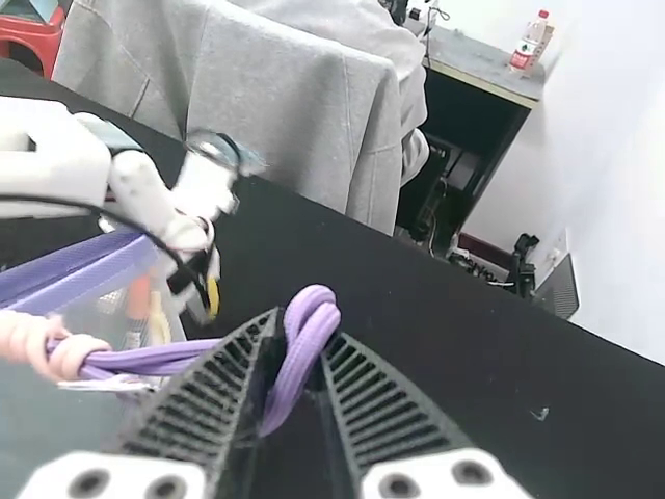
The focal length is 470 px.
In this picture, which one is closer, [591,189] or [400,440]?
[400,440]

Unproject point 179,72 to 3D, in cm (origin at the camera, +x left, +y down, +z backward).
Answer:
(22.4, -26.0, -71.1)

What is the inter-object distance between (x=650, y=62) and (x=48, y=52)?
1934 mm

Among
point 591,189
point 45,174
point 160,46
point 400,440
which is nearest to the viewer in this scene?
point 400,440

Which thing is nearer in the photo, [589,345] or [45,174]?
[45,174]

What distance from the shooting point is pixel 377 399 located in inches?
3.87

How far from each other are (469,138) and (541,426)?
1.684m

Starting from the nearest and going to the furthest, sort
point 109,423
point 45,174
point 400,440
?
point 400,440 < point 45,174 < point 109,423

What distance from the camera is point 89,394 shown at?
1.196 ft

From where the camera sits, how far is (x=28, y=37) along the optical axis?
1516mm

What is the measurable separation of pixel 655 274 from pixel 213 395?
1190 millimetres

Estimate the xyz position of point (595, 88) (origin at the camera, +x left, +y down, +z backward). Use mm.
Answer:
(-936, -536, -1627)

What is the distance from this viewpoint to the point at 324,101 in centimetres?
66.3

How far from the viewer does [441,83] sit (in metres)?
1.839

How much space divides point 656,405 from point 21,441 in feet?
1.944

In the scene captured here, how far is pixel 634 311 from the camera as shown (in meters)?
1.055

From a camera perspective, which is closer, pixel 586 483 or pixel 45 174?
pixel 45 174

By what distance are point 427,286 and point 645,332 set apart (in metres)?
0.701

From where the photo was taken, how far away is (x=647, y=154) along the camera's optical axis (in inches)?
50.44

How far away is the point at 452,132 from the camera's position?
196.7cm

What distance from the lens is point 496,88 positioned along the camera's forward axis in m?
1.616

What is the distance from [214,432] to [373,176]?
2.196 feet

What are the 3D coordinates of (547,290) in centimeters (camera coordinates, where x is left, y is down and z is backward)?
(-77.5, 16.7, -164.7)
